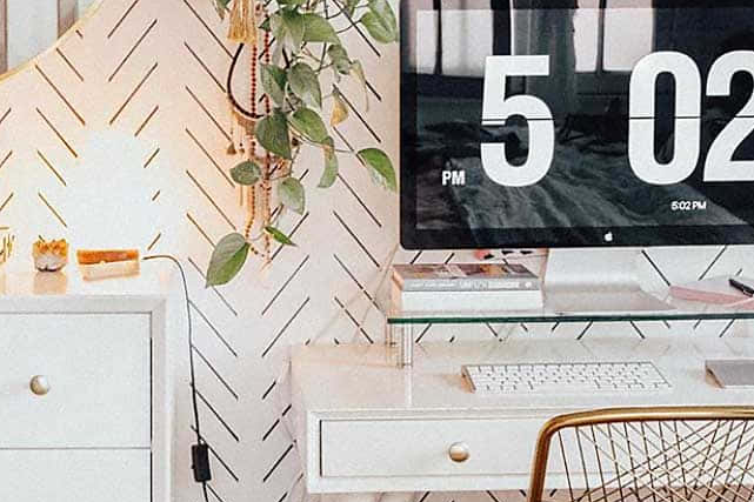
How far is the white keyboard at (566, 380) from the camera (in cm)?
248.4
